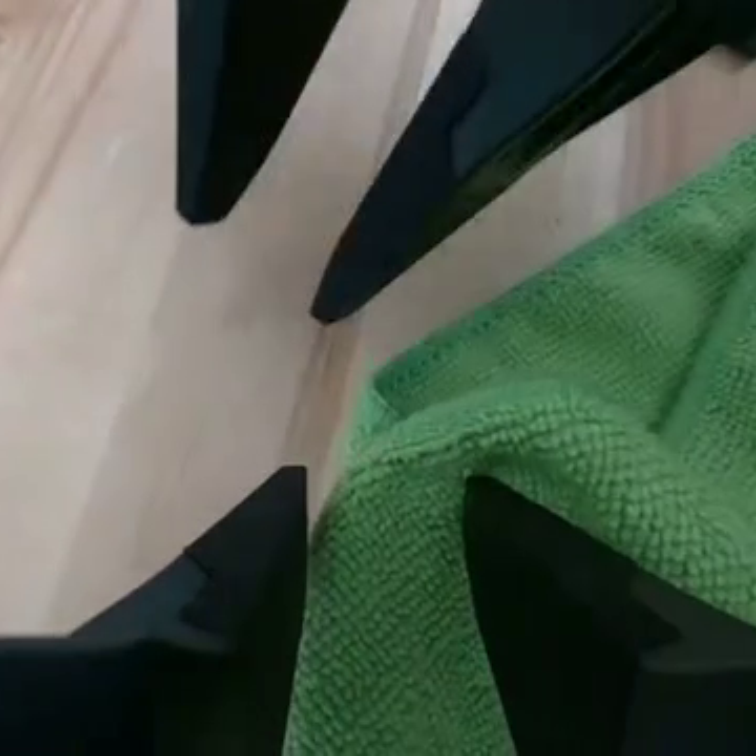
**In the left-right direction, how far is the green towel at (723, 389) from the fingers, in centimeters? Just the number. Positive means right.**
6.8

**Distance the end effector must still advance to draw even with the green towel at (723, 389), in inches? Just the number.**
1.1

